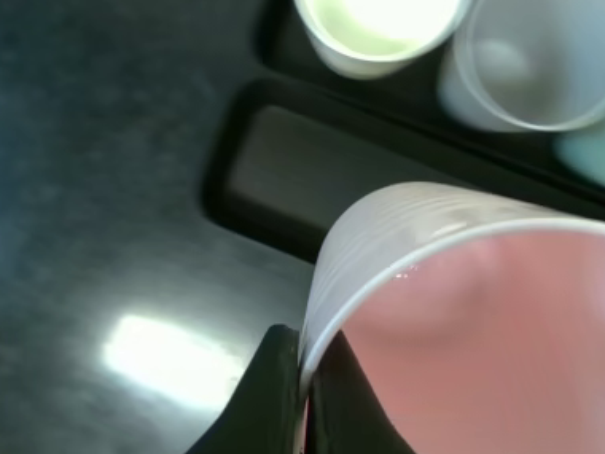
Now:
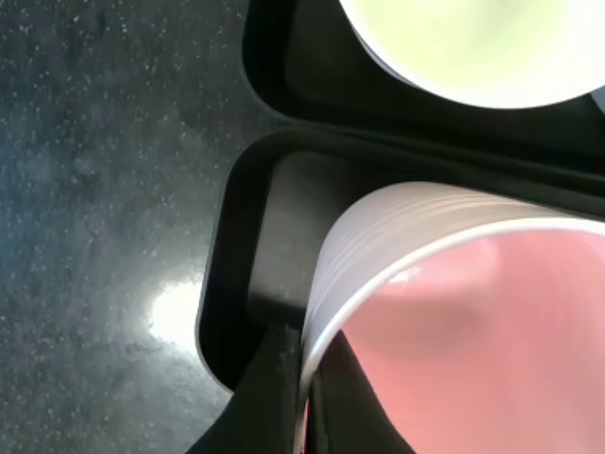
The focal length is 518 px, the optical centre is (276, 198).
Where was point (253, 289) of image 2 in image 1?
[228, 190]
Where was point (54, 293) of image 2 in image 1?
[100, 175]
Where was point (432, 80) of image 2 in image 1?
[330, 45]
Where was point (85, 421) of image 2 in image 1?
[100, 264]
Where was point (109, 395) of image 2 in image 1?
[120, 248]
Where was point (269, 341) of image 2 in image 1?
on the gripper
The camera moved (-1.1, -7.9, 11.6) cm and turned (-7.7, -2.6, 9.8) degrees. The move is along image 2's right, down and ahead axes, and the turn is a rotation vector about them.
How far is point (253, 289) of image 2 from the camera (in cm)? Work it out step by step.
Match in image 1: (228, 190)
Lens distortion: small
Corrected for the turn = (228, 190) rotated by (7.7, 2.6, -9.8) degrees = (245, 127)
Parallax in y = 127 - 289 = -162 px
Pixels from centre = 127 - 198 = -71 px
Depth = (focal length × move down - pixels from centre × move ahead) / parallax = (518 × (-7.9) - (-71) × 11.6) / (-162) = (-4092.2 - (-823.6)) / (-162) = -3268.6 / (-162) = 20.2 cm
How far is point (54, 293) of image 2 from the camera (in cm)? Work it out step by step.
Match in image 1: (100, 175)
Lens distortion: small
Corrected for the turn = (100, 175) rotated by (7.7, 2.6, -9.8) degrees = (117, 134)
Parallax in y = 134 - 293 = -159 px
Pixels from centre = 134 - 198 = -64 px
Depth = (focal length × move down - pixels from centre × move ahead) / parallax = (518 × (-7.9) - (-64) × 11.6) / (-159) = (-4092.2 - (-742.4)) / (-159) = -3349.8 / (-159) = 21.1 cm
